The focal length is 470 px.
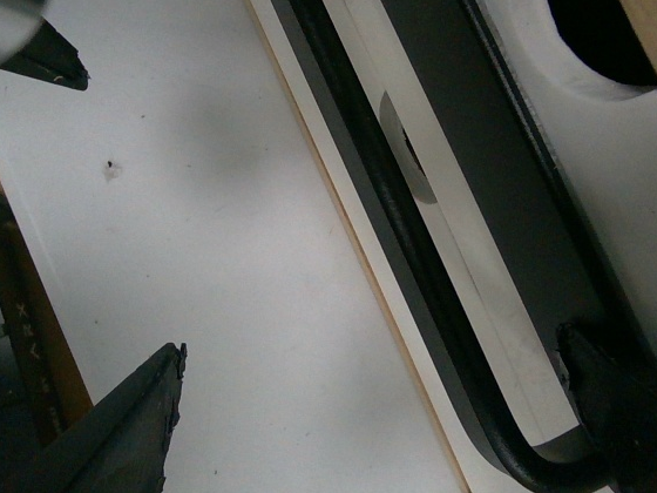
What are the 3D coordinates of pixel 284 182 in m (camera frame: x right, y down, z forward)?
(-0.025, -0.036, 0.264)

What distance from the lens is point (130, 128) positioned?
25.3 centimetres

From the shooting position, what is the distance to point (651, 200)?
7.9cm

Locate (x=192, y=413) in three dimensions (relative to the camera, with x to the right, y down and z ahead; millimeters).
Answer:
(-70, 86, 239)

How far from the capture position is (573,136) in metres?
0.089

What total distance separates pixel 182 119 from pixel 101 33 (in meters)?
0.068

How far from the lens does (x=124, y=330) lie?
239 millimetres

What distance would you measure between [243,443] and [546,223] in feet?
0.657

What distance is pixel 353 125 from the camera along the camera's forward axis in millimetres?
99

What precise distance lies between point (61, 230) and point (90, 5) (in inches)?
5.17

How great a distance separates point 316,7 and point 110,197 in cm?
18.7

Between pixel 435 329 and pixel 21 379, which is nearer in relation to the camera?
pixel 435 329

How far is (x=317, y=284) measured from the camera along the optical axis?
0.850ft

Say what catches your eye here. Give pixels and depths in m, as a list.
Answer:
- round cutout [597,24]: 0.079 m

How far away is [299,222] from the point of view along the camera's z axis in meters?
0.262

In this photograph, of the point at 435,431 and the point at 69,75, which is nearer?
the point at 69,75

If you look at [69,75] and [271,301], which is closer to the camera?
[69,75]

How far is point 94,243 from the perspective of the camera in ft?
0.795
